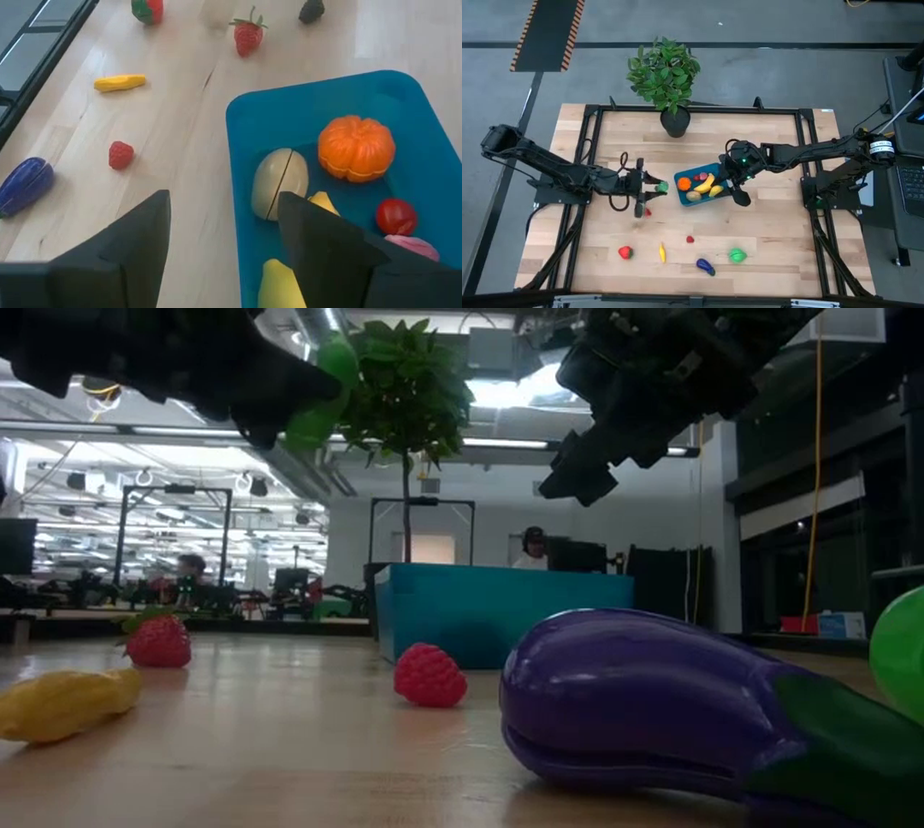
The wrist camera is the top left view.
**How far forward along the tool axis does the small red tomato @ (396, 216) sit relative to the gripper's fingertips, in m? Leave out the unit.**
0.081

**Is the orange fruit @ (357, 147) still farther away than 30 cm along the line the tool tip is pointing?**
No

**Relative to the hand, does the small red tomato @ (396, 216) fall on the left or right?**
right

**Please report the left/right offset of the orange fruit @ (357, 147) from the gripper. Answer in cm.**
10.4 to the right

